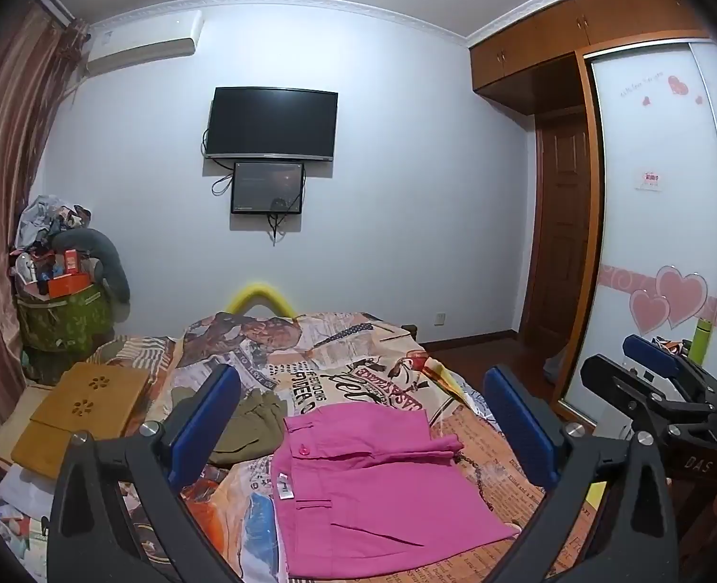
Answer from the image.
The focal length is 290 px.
What distance is the smaller screen at (268,187) from the camera at, in metres? No need to be exact. Answer in a sentence. Answer: I'd say 1.4 meters.
Depth check: is the dark television at (272,122) in front of the pink pants at (374,490) from the camera's point of view? Answer: nope
What distance is the bed at (483,453) from the camera at, in metres? No need to be exact. Answer in a sentence. Answer: It's roughly 0.5 meters from the lens.
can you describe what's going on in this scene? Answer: it's a bedroom with clothes laid out on a bed covered in a patterned, printed sheet, and gripper jaws are visible in the foreground. two dark screens hang on the white wall, with an air conditioner up in the corner. there's a curtain on the left, and a wardrobe with heart decorations on the right.
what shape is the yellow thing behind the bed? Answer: it's curved into an arch.
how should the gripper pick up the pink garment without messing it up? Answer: pinch an edge gently and lift slowly
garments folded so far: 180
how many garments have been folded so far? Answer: 180 garments
Please tell me the depth of the crumpled olive garment at (250,428) as seen from the camera. Answer in metres. No need to be exact. Tell me briefly. Answer: About 0.5 meters.
